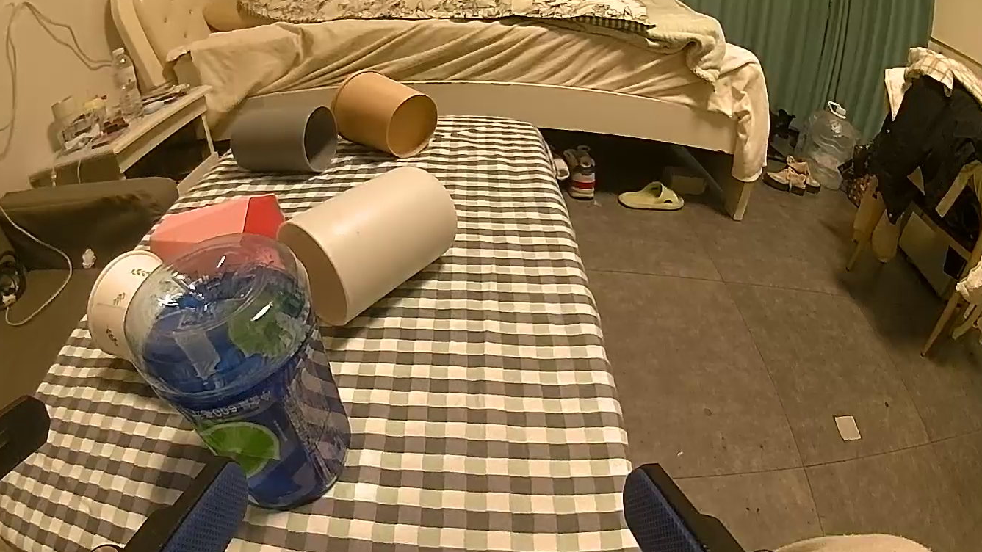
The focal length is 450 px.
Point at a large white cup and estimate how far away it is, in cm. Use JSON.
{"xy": [358, 244], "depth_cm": 23.9}
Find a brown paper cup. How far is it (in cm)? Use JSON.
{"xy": [378, 111], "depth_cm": 40.7}
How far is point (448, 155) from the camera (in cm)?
44.9
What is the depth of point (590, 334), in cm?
26.1
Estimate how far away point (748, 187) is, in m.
1.224
